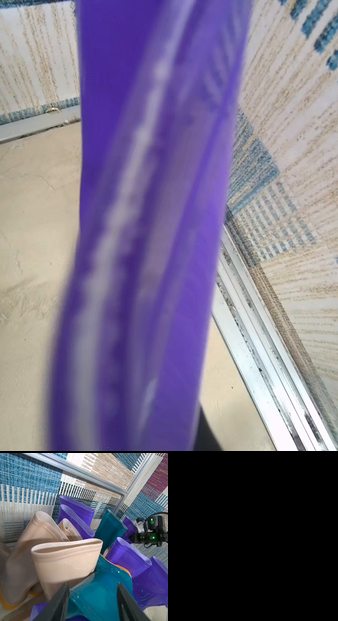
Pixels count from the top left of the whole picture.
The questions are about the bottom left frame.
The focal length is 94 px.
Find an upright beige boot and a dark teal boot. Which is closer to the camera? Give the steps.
Upright beige boot: pixel (65, 561), depth ≈ 20.2 cm
Dark teal boot: pixel (94, 598), depth ≈ 17.7 cm
Compare the depths: 17.7 < 20.2
Closer: dark teal boot
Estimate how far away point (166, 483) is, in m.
0.621
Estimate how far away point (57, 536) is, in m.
0.278
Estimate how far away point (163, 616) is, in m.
0.569
